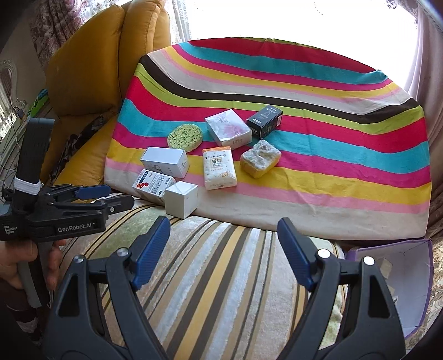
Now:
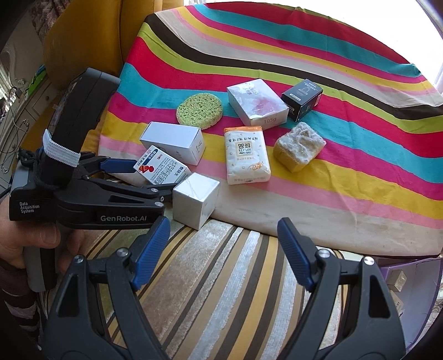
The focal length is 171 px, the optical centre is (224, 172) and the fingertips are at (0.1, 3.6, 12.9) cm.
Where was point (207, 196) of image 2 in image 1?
[188, 192]
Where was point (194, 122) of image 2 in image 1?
[181, 147]
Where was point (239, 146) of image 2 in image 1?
[212, 161]
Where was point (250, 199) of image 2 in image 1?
[222, 199]
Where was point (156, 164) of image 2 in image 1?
[149, 180]
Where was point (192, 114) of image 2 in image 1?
[179, 141]
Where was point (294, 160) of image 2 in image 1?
[254, 168]
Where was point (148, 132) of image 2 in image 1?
[146, 154]
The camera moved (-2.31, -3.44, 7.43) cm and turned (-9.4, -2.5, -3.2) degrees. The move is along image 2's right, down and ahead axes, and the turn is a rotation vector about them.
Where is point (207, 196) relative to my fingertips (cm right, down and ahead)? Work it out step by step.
Match in image 1: (188, 192)
Lens distortion: small
Corrected for the turn = (188, 192) rotated by (9.4, 2.5, 3.2) degrees = (196, 162)
Parallax in y = 162 - 196 = -34 px
Pixels from centre = 162 - 172 = -10 px
Depth = (focal length * move down - pixels from centre * move ahead) / parallax = (171 * (-3.44) - (-10) * 7.43) / (-34) = (-588.24 - (-74.3)) / (-34) = -513.94 / (-34) = 15.1 cm
Right of the camera = (x - centre x) * depth / focal length = (207 - 224) * 15.1 / 171 = -1.5 cm
Down from the camera = (y - centre y) * depth / focal length = (196 - 172) * 15.1 / 171 = 2.1 cm
From the fingertips = (right, down, depth) - fingertips = (-1.5, 2.1, 15.1) - (0.1, 3.6, 12.9) = (-1.6, -1.5, 2.2) cm
Between the fingers? no
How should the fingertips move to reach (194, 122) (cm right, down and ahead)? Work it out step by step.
Match in image 1: (181, 147)
Lens distortion: small
Corrected for the turn = (181, 147) rotated by (9.4, 2.5, 3.2) degrees = (190, 116)
Parallax in y = 116 - 122 = -6 px, too small to triangulate
Estimated depth ≈ 25.2 cm
Right of the camera ≈ -4.5 cm
Down from the camera ≈ -7.5 cm
From the fingertips = (right, down, depth) - fingertips = (-4.5, -7.5, 25.2) - (0.1, 3.6, 12.9) = (-4.6, -11.1, 12.3) cm
Between the fingers? no
